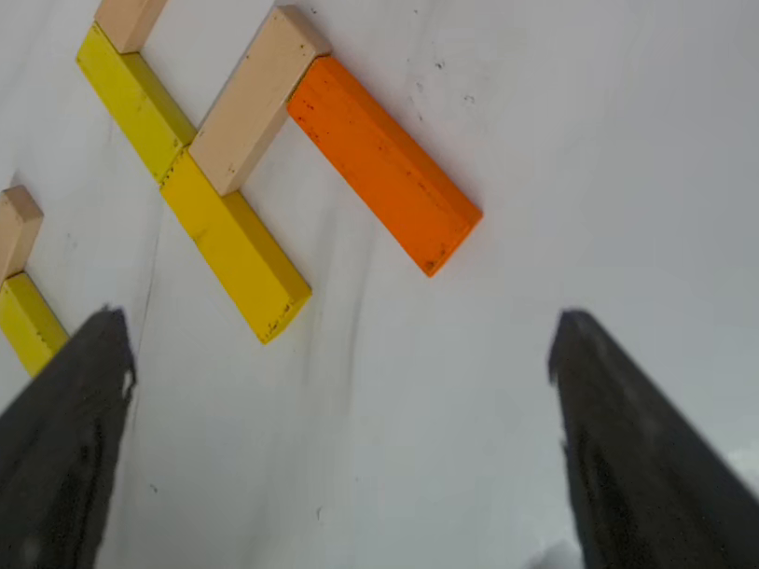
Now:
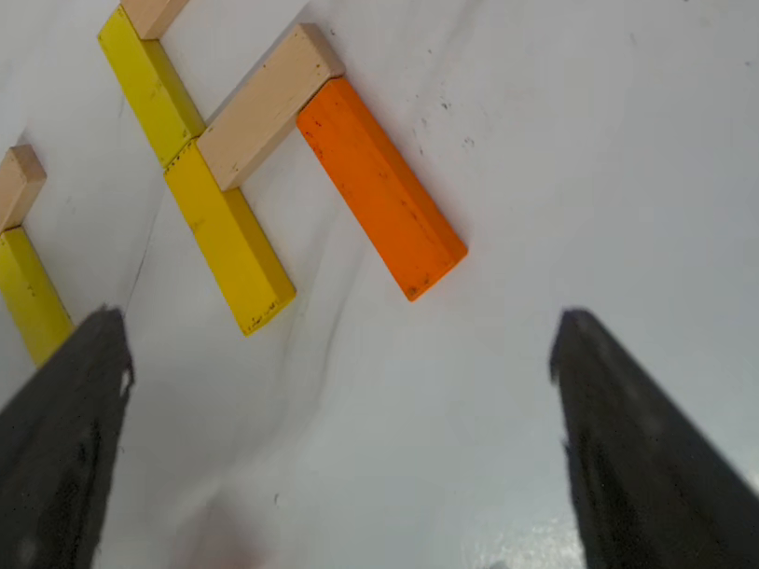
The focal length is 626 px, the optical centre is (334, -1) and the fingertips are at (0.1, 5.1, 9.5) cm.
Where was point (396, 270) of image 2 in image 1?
[410, 245]
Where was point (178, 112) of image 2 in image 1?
[166, 122]
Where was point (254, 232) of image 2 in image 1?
[259, 234]
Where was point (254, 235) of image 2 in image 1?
[259, 237]
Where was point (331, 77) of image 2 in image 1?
[317, 56]
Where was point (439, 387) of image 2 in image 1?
[471, 365]
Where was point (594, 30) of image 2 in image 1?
out of view
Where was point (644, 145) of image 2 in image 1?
[649, 70]
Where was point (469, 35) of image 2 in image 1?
out of view
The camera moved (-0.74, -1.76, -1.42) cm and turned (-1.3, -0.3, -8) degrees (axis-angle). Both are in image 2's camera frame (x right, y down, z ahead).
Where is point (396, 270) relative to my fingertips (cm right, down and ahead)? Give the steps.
In image 1: (410, 245)
Lens distortion: small, but non-square pixels can throw off triangulation
Estimated depth: about 26.3 cm
Right of the camera: about 2.6 cm
Down from the camera: about 10.6 cm
Offset = (right, down, depth) - fingertips = (2.6, 10.6, 26.3) - (0.1, 5.1, 9.5) = (2.5, 5.5, 16.8) cm
Between the fingers? no
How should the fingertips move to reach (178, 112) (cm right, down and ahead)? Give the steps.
In image 1: (166, 122)
Lens distortion: small
Without the rotation = (166, 122) rotated by (1.3, 0.3, 8) degrees = (156, 83)
Parallax in y = 83 - 112 = -29 px
Pixels from centre = 83 - (-1) = 84 px
Depth = (focal length * move down - pixels from centre * move ahead) / parallax = (626 * (-1.76) - 84 * (-1.42)) / (-29) = (-1101.76 - (-119.28)) / (-29) = -982.48 / (-29) = 33.9 cm
Right of the camera: about -8.4 cm
Down from the camera: about 5.7 cm
Offset = (right, down, depth) - fingertips = (-8.4, 5.7, 33.9) - (0.1, 5.1, 9.5) = (-8.5, 0.6, 24.4) cm
Between the fingers? no
